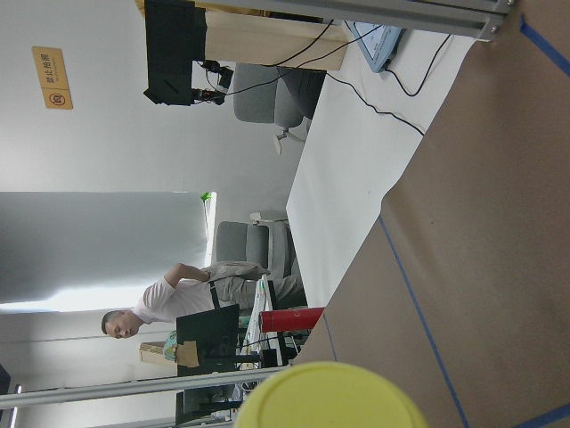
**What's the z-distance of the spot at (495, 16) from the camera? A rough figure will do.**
~47 cm

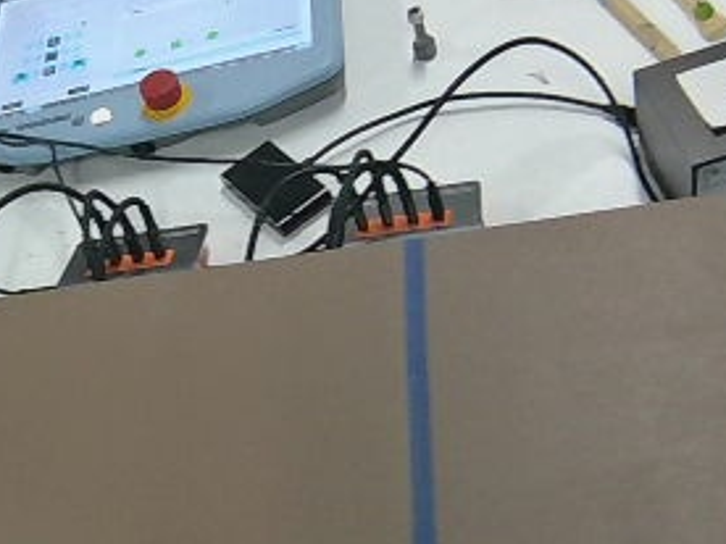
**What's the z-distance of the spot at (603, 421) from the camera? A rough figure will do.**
~54 cm

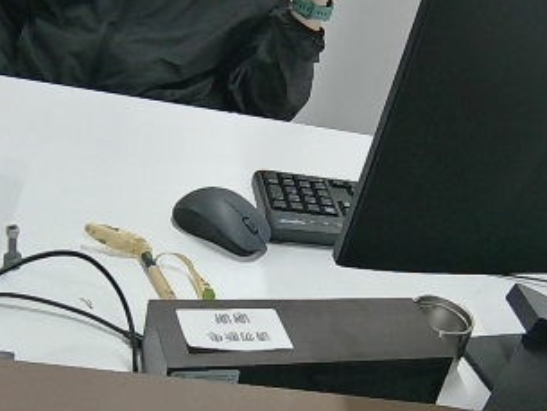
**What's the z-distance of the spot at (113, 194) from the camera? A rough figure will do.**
~89 cm

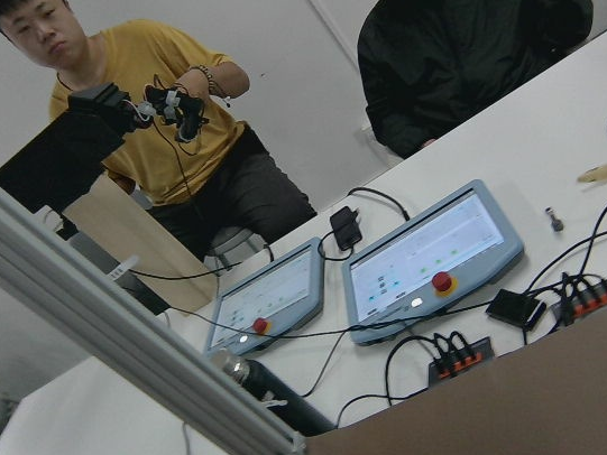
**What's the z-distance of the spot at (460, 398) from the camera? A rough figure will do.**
~53 cm

